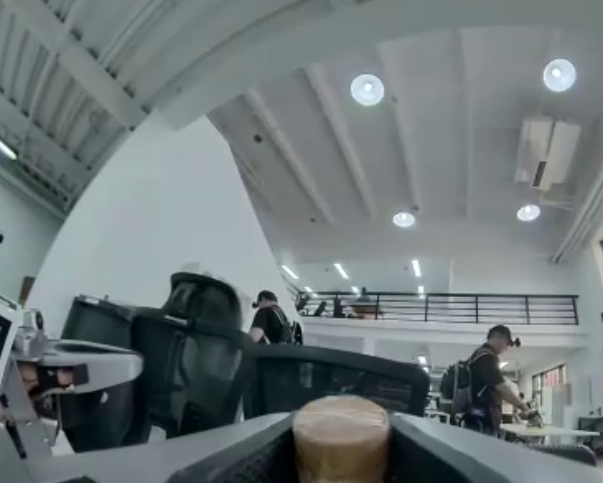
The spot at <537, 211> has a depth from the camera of 392cm.
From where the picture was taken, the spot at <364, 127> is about 490cm away.
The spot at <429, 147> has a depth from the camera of 461cm.
